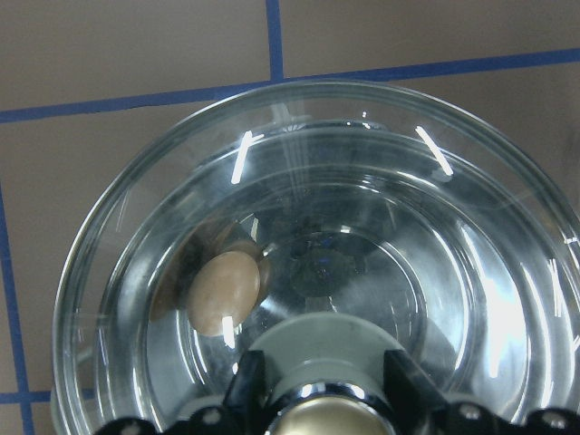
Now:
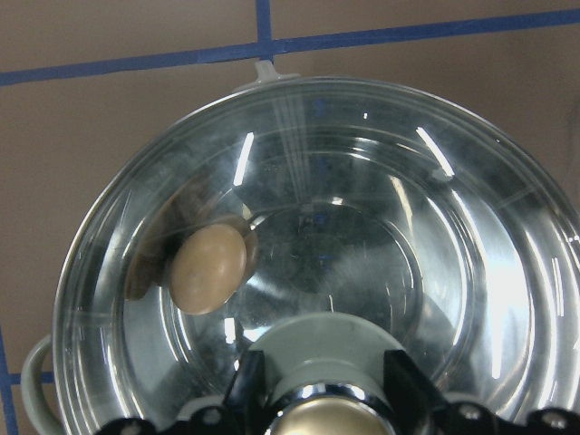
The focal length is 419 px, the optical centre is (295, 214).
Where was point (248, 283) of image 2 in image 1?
[262, 305]
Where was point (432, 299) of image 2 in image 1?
[435, 323]
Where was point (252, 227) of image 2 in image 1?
[265, 254]
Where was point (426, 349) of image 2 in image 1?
[430, 371]
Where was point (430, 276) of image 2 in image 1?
[433, 301]
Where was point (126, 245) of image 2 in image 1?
[152, 272]
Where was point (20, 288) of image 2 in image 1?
[43, 309]
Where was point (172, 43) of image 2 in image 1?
[191, 80]
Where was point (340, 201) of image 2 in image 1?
[348, 230]
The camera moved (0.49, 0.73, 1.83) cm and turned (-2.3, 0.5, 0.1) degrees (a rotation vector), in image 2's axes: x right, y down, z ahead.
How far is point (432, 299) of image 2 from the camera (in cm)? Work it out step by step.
Same point in image 1: (435, 323)
Lens distortion: small
Corrected for the turn = (435, 323) rotated by (2.3, -0.5, -0.1) degrees = (430, 305)
Disparity in y = 305 - 299 = 6 px, too small to triangulate
Estimated depth: about 26.4 cm
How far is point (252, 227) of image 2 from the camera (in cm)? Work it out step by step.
Same point in image 1: (265, 254)
Lens distortion: small
Corrected for the turn = (265, 254) rotated by (2.3, -0.5, -0.1) degrees = (261, 237)
Disparity in y = 237 - 227 = 10 px
Pixels from centre = 237 - 214 = 23 px
Depth = (focal length * move down - pixels from centre * move ahead) / disparity = (419 * 0.73 - 23 * 1.83) / 10 = (305.87 - 42.09) / 10 = 263.78 / 10 = 26.4 cm
